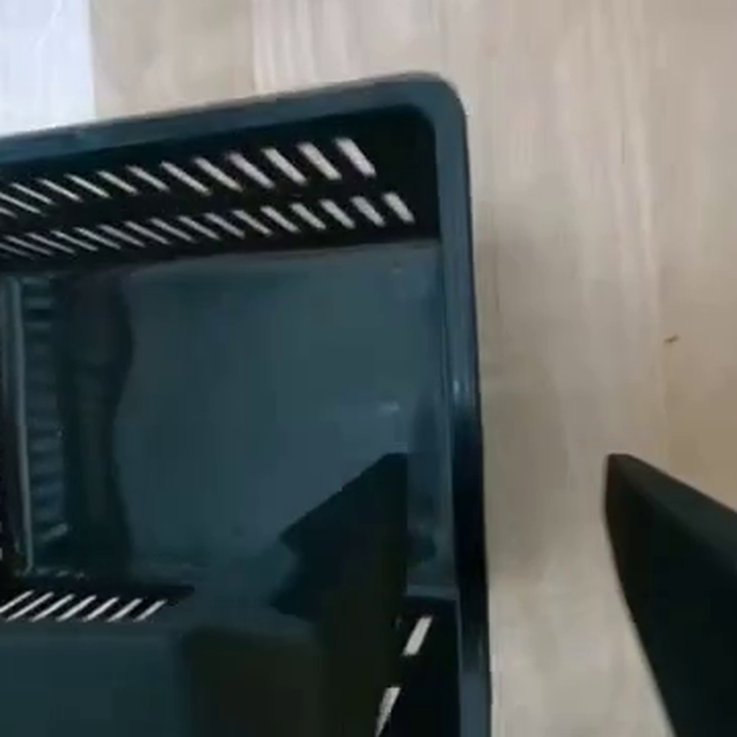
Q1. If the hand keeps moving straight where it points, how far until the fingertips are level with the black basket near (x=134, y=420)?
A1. 61 mm forward.

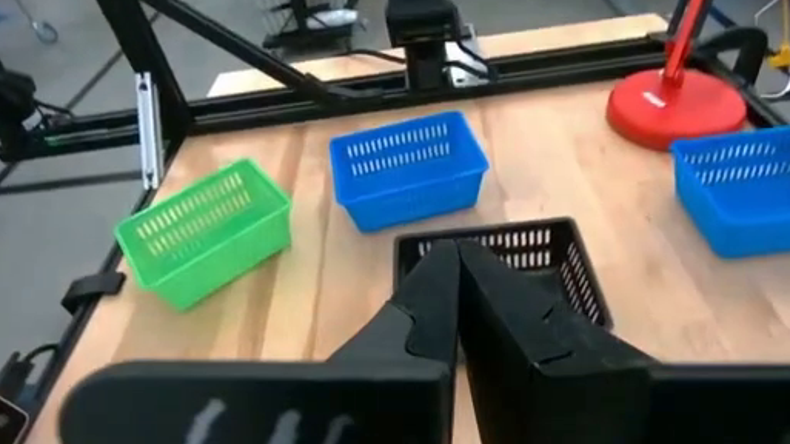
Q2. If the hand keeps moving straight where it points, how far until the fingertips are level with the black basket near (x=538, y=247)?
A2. 291 mm forward.

